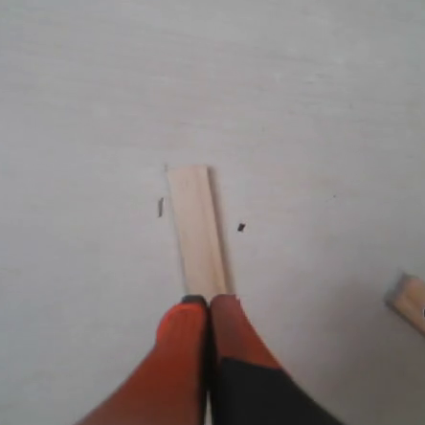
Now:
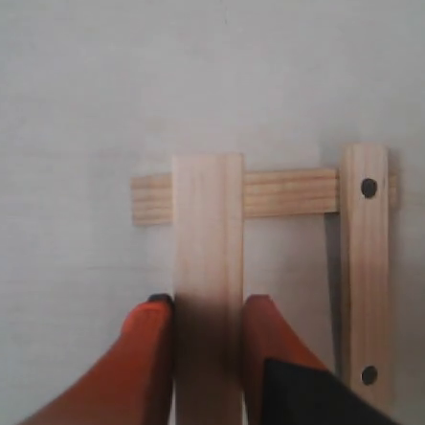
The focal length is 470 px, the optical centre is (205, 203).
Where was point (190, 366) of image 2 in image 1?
on the gripper
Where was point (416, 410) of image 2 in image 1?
out of view
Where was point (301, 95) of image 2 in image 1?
out of view
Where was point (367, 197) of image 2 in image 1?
out of view
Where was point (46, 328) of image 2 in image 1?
out of view
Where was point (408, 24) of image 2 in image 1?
out of view
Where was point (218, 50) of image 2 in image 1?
out of view
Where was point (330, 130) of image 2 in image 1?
out of view
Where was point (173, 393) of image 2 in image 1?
on the gripper
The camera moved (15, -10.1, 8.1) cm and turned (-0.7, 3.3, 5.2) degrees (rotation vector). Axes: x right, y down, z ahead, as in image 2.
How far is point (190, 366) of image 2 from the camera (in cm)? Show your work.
Match in image 1: it moves with the camera, so can't triangulate
Estimated depth: about 8.3 cm
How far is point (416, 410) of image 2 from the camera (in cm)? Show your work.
Match in image 1: out of view, so can't triangulate
Estimated depth: about 19.5 cm
